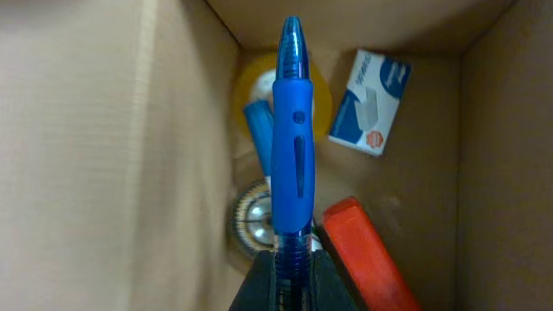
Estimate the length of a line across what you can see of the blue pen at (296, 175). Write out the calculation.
Real size ≈ 1.1 cm
Edge pixels: (272, 175), (314, 175)
Apparent size = 314 - 272 = 42 px
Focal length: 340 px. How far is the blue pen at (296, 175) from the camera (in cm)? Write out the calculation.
Depth = focal length · real size / apparent size = 340 · 1.1 / 42 = 8.9 cm
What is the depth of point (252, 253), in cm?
19.4
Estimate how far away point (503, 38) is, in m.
0.146
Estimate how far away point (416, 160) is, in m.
0.194
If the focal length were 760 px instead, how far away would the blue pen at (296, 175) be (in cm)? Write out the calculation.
Depth = focal length · real size / apparent size = 760 · 1.1 / 42 = 19.9 cm
